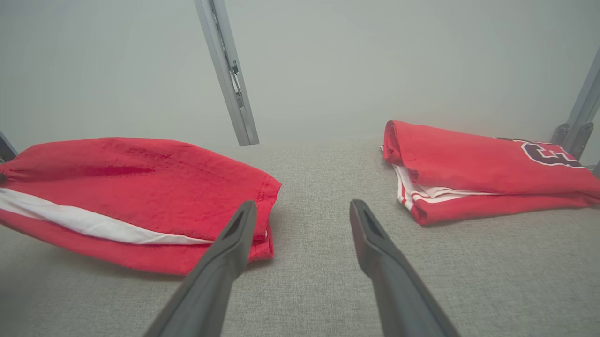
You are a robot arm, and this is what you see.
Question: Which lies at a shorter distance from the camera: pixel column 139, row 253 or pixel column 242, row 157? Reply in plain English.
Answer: For pixel column 139, row 253 versus pixel column 242, row 157, closer to the camera is pixel column 139, row 253.

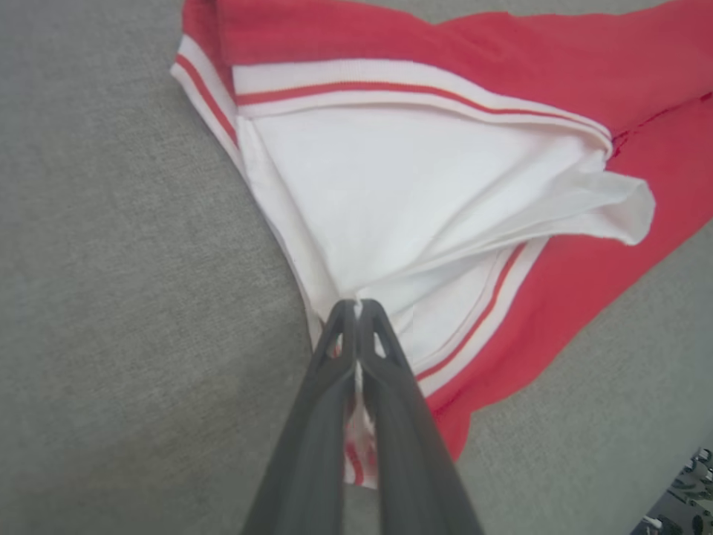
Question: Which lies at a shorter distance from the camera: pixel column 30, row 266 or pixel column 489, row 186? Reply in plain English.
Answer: For pixel column 30, row 266 versus pixel column 489, row 186, closer to the camera is pixel column 30, row 266.

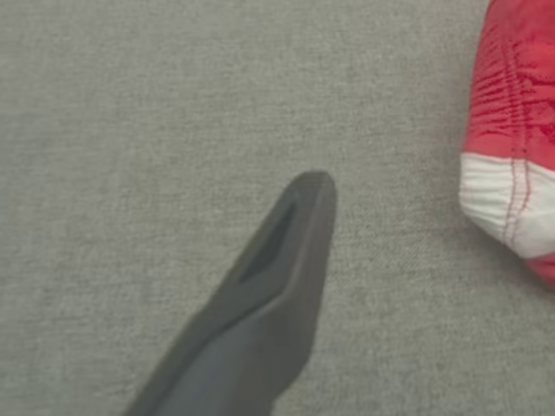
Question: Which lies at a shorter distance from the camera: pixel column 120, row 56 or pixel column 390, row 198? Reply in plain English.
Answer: For pixel column 120, row 56 versus pixel column 390, row 198, closer to the camera is pixel column 390, row 198.

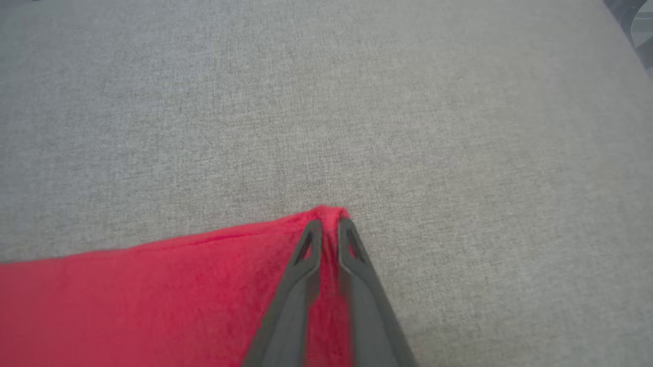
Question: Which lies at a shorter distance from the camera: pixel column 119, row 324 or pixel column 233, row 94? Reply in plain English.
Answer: For pixel column 119, row 324 versus pixel column 233, row 94, closer to the camera is pixel column 119, row 324.

